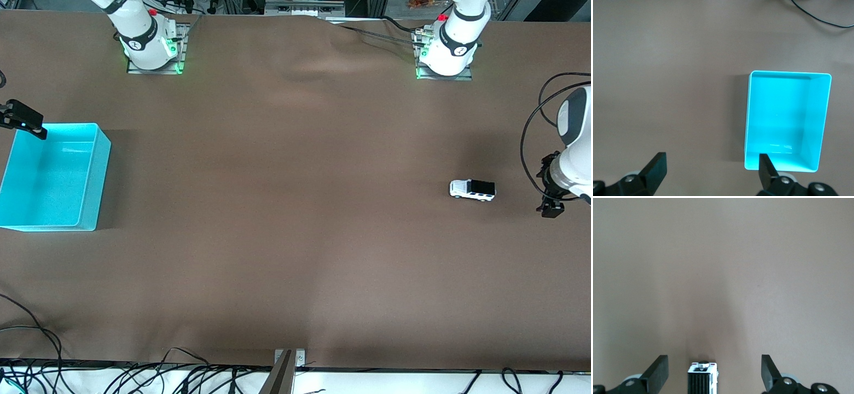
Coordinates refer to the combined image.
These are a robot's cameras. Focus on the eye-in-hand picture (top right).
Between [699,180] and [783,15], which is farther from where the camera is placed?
[699,180]

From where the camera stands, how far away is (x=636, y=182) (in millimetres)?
104

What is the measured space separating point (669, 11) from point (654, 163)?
1.818 feet

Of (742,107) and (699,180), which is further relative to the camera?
(699,180)

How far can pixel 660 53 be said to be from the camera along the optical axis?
55.9 centimetres

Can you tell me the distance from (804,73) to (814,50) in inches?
5.39

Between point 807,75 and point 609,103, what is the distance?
0.725 m

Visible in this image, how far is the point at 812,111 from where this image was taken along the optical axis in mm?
550

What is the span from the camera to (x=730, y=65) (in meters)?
0.563

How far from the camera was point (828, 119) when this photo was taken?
23.15 inches

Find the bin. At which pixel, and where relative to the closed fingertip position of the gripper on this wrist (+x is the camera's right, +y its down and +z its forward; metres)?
[748, 118], offset (0.086, 0.003, 0.334)

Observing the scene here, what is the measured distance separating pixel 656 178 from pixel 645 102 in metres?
0.522

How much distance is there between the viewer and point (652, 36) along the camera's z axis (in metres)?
0.550

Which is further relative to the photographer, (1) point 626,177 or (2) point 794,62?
(2) point 794,62

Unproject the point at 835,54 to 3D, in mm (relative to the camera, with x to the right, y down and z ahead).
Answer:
(392, -155, 550)

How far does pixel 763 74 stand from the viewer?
0.537m

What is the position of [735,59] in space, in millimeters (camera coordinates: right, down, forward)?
(39, -137, 559)

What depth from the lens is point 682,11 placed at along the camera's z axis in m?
0.535
